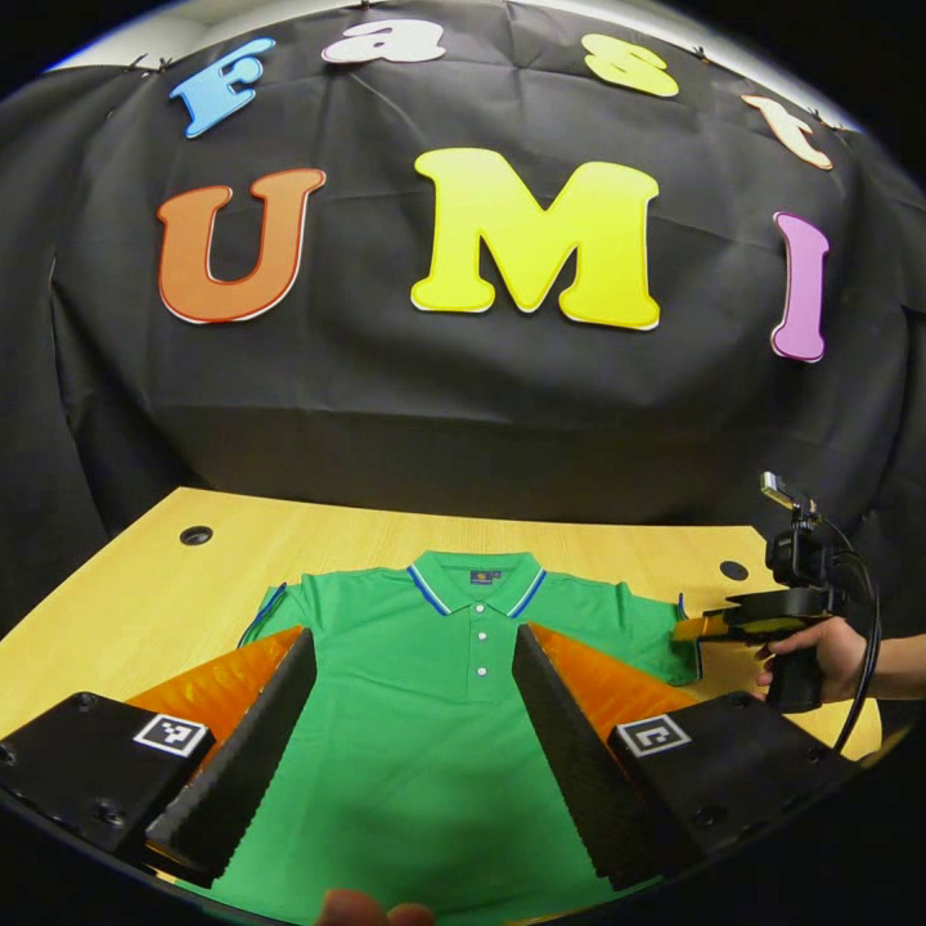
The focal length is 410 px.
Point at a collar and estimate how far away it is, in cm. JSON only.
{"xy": [436, 567], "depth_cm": 48.9}
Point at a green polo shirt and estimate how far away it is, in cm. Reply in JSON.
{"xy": [425, 692], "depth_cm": 31.8}
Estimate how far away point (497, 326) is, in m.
0.496
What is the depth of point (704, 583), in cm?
45.1
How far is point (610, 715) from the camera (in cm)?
8.1
